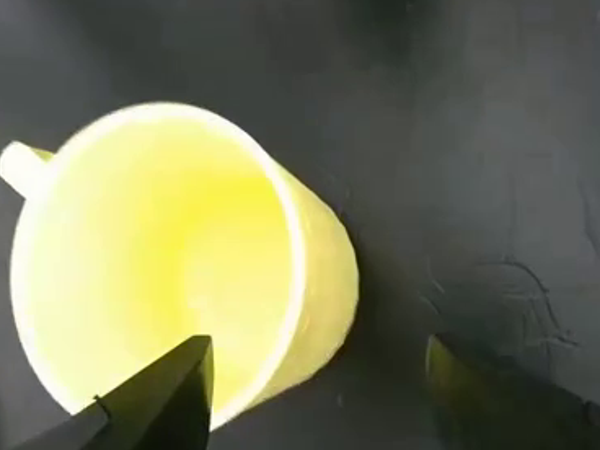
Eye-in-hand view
Cropping slivers off the image's lower edge, which object is lost sooner, the handle or the yellow mug?
The yellow mug.
Which way should I push the yellow mug to get it closer to the handle: left or right, from the camera's view?
Left.
Tap the handle on its side nearest the yellow mug. Does it scoot left or right as the camera sees it?
Left.
